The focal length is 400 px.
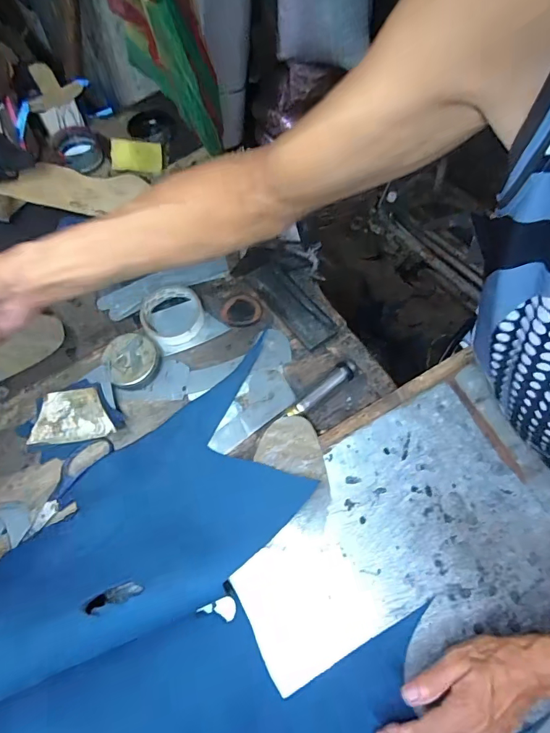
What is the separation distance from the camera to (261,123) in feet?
6.039

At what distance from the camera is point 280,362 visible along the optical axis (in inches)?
21.96

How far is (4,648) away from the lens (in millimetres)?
359

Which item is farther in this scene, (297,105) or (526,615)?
(297,105)

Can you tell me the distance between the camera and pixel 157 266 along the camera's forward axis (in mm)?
401

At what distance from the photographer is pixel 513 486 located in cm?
45.9

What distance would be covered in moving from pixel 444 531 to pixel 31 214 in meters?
0.713

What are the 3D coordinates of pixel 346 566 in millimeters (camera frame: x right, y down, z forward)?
(78, 218, 441)

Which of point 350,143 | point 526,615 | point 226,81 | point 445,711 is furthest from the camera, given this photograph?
point 226,81

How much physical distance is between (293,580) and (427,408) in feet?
0.821

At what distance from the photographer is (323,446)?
48.4 centimetres

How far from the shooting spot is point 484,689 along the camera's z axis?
359 millimetres

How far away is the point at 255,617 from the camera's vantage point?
434mm

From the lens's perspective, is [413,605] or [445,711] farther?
[413,605]

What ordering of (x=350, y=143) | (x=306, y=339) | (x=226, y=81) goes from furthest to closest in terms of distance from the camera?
(x=226, y=81) > (x=306, y=339) > (x=350, y=143)

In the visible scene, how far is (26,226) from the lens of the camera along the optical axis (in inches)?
24.05

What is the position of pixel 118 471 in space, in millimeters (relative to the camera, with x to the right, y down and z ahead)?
(-192, 129, 497)

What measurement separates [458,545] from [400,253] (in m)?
1.444

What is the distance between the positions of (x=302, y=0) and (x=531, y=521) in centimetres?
170.4

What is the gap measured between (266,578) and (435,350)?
48.17 inches

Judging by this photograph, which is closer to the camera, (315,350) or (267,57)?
(315,350)

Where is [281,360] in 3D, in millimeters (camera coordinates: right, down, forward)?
(9, -8, 559)

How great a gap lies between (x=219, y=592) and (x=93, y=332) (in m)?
0.401
